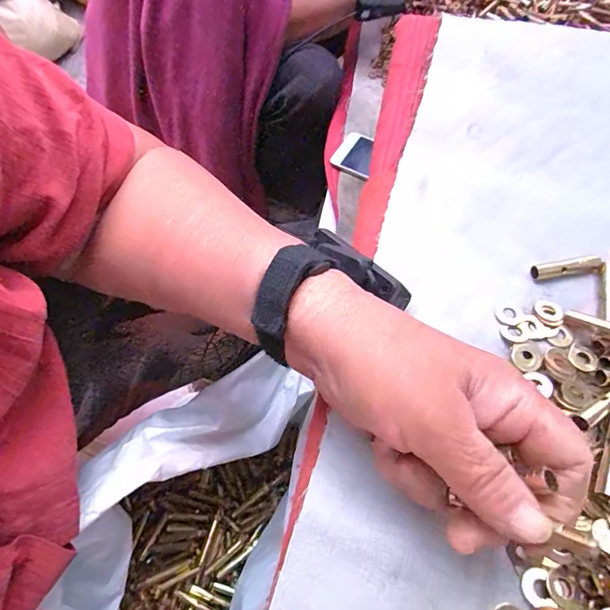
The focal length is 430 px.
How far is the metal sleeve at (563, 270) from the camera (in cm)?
28.0
